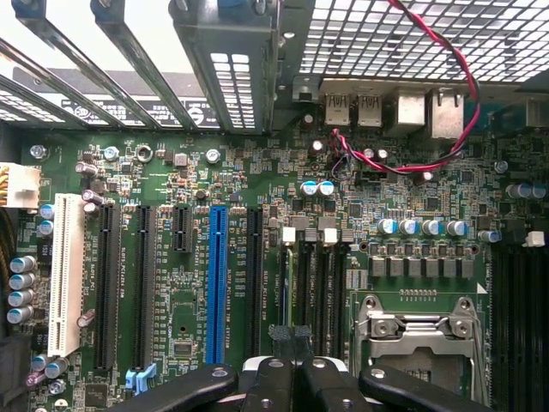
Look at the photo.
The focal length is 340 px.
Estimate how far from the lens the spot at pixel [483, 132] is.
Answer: About 20 centimeters.
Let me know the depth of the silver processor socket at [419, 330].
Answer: About 19 centimeters.
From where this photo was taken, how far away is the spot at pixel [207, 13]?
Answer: About 9 centimeters.
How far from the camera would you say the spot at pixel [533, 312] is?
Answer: About 20 centimeters.
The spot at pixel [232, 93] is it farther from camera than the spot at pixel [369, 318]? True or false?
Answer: False.
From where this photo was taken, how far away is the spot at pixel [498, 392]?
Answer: About 19 centimeters.
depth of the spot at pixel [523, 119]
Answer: About 18 centimeters.
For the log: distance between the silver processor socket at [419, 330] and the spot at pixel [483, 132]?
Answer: About 12 centimeters.
